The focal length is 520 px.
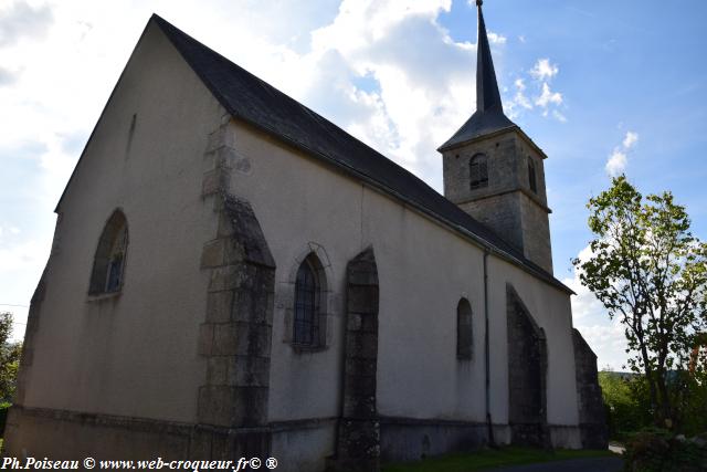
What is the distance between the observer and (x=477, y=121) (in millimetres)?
25922

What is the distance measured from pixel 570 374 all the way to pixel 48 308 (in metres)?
17.6

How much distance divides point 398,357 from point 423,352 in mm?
1058

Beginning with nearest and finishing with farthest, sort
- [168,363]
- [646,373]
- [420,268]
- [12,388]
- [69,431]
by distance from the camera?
1. [168,363]
2. [69,431]
3. [420,268]
4. [646,373]
5. [12,388]

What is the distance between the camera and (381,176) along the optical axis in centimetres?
1346

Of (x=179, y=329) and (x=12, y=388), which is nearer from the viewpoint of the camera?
(x=179, y=329)

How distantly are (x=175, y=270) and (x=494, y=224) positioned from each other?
57.2 feet

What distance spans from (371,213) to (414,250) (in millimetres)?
1784

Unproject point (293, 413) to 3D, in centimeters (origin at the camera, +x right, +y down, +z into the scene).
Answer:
(-97, 288, 836)

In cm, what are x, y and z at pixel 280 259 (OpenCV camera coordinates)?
(-123, 39, 869)

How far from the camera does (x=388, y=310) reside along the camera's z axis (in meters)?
11.0

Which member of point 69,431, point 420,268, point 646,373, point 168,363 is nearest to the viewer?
point 168,363

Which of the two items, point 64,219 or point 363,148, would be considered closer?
point 64,219

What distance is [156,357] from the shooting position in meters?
8.27

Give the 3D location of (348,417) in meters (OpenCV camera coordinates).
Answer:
(-0.09, 3.14, 8.96)

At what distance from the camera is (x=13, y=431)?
36.6 ft

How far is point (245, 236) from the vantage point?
25.2 ft

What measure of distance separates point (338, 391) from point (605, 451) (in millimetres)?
13595

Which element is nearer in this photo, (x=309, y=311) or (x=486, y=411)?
(x=309, y=311)

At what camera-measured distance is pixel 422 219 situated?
12.7m

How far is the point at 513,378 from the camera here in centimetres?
1531

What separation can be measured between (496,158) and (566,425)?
1166 cm

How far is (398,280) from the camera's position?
1143 centimetres
